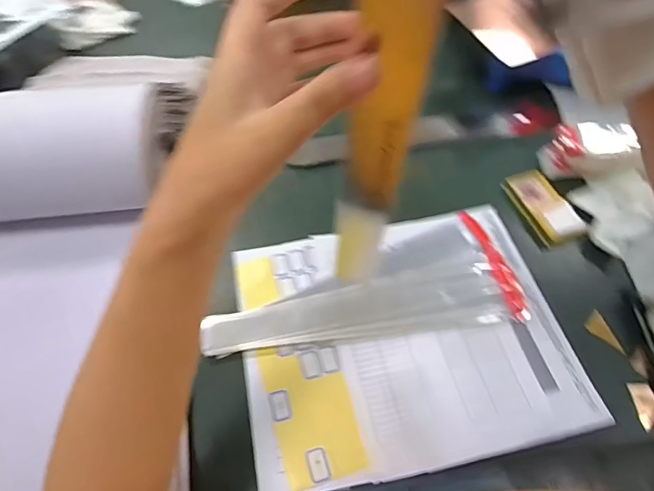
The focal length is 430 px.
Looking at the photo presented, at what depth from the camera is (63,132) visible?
57.9cm

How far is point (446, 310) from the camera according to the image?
1.726ft

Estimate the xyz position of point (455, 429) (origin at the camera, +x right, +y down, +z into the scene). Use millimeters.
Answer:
(134, 193, 447)

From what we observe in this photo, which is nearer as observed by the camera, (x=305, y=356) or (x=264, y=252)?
(x=305, y=356)

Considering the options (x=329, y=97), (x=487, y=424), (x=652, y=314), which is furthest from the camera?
(x=652, y=314)

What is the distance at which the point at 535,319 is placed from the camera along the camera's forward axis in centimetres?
51.4

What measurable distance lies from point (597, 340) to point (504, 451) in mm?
183

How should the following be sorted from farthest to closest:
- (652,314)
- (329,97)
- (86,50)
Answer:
(86,50) > (652,314) > (329,97)

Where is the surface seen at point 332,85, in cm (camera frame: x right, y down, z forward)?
(0.2, -7.1, 19.7)

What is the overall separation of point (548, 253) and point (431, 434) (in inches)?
11.10

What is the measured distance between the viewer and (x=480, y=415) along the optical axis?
1.494ft

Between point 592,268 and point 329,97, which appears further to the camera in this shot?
point 592,268

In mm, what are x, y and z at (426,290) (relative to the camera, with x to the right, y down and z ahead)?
(123, 56, 540)

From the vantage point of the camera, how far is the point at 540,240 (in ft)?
1.883

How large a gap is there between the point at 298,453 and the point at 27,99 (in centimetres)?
53.3

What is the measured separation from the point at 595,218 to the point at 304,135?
20.40 inches

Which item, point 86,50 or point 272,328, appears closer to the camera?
point 272,328

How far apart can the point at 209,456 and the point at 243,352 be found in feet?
0.371

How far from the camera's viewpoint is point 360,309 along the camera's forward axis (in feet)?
1.697

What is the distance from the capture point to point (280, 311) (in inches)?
19.72

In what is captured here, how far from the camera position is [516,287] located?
1.747 feet

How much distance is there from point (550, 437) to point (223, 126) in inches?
17.64

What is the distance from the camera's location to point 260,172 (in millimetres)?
209
